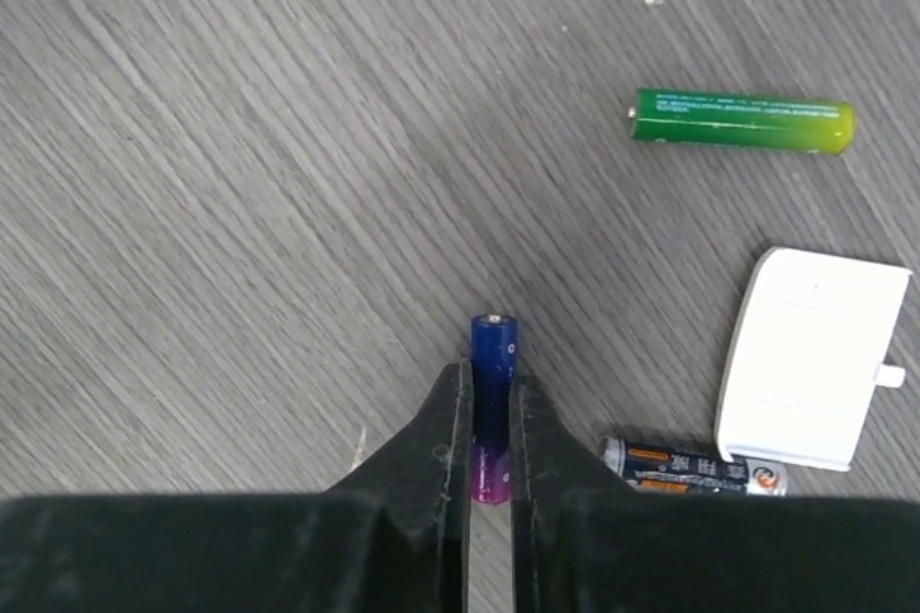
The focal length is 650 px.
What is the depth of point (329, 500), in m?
0.034
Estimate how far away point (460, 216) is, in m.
0.144
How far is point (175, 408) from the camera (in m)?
0.157
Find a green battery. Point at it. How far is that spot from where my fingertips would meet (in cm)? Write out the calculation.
Where the fingertips would meet: at (493, 386), depth ≈ 14.9 cm
Green battery: at (749, 121), depth ≈ 12.8 cm
Ahead = object depth − fingertip depth = 12.8 − 14.9 = -2.1 cm
Right of the fingertips ≈ 5.1 cm
Down from the fingertips ≈ -5.5 cm
Total distance = √(ahead² + right² + down²) = √((-2.1)² + 5.1² + (-5.5)²) = 7.8 cm
